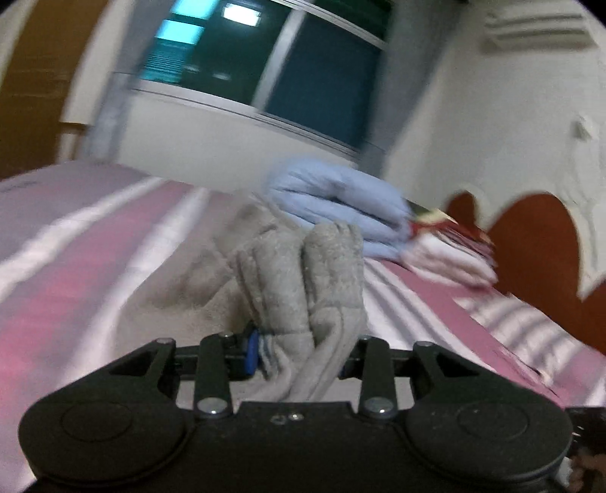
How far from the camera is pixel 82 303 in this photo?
25.7 cm

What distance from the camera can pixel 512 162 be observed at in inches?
43.53

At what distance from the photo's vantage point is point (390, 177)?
74.47 inches

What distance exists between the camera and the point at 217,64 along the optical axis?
1.366 m

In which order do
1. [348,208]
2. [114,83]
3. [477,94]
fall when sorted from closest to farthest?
[348,208], [114,83], [477,94]

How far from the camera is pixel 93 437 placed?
0.038 meters

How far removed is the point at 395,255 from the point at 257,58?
143.5cm

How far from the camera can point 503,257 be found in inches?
41.94

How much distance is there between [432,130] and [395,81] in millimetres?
497

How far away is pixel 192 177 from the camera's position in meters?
1.539

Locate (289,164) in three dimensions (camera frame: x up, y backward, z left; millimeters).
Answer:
(310, -890, 26)

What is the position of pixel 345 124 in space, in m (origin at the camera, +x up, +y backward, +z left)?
(0.909, -1.736, -0.325)

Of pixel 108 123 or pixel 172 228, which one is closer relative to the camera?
pixel 172 228

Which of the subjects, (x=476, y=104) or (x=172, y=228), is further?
(x=476, y=104)

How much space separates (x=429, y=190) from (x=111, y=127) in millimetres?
2034

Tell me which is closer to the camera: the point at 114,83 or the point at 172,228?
the point at 172,228

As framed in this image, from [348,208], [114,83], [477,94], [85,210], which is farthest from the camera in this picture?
[477,94]

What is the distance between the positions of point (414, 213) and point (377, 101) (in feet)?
3.371

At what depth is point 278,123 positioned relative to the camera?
1.594 m

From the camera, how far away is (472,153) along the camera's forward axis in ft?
4.589

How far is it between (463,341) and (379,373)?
60.8 centimetres

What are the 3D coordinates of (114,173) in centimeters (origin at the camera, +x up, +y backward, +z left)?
(30.7, -83.2, 66.6)

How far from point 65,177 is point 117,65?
981 millimetres
